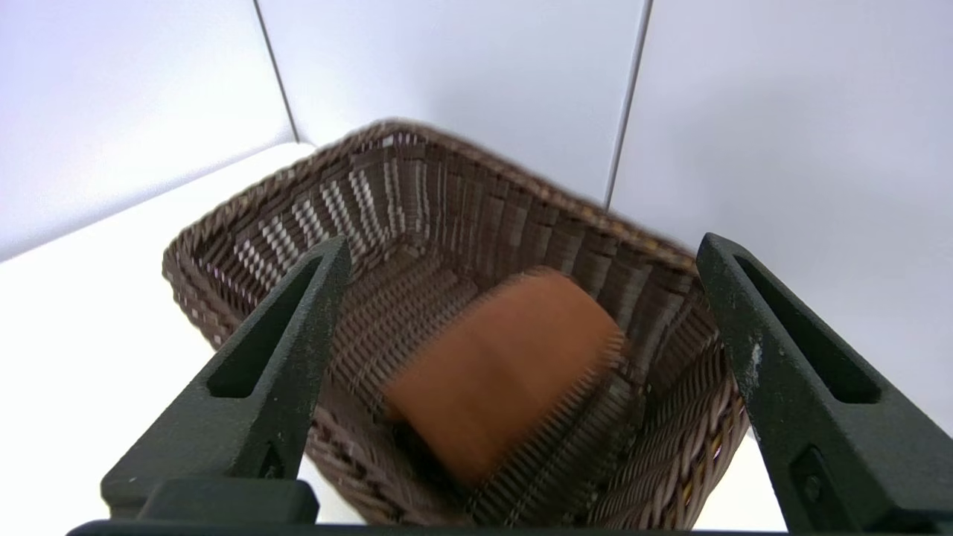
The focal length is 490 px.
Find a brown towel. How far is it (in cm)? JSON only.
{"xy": [478, 389], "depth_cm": 24.0}
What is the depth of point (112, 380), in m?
0.330
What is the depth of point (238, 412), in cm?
7.0
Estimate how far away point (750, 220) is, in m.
0.229
